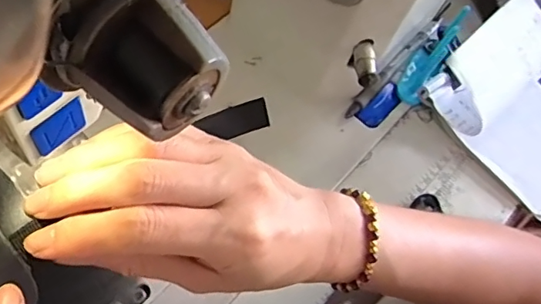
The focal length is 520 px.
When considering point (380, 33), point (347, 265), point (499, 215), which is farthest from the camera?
point (499, 215)

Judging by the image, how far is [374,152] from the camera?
45.4 cm

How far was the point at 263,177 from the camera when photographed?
0.202 metres

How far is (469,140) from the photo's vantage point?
17.69 inches

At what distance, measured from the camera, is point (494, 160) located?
0.446 meters

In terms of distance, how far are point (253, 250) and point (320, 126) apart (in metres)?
0.270

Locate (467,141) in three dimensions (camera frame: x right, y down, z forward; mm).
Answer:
(165, -9, 452)

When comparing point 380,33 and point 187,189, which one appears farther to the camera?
point 380,33

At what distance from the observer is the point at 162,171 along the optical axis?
0.179 metres

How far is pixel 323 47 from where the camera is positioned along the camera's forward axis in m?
0.407

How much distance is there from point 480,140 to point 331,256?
0.249 metres

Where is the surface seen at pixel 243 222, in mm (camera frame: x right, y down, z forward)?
(-10, 25, 190)

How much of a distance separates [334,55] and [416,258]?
18.2 cm

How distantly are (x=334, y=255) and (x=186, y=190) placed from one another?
0.326ft

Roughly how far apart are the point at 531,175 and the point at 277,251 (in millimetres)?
314

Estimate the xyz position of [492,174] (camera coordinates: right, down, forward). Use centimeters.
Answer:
(18.2, 1.9, 44.7)

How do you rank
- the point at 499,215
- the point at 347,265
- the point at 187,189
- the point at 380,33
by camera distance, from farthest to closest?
the point at 499,215 → the point at 380,33 → the point at 347,265 → the point at 187,189

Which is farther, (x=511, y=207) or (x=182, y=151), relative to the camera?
(x=511, y=207)

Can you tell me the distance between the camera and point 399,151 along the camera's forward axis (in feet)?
1.508

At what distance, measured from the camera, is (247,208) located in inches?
7.53

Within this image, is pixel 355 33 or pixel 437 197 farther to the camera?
pixel 437 197

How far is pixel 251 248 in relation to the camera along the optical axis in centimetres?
19.0

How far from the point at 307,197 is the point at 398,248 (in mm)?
65
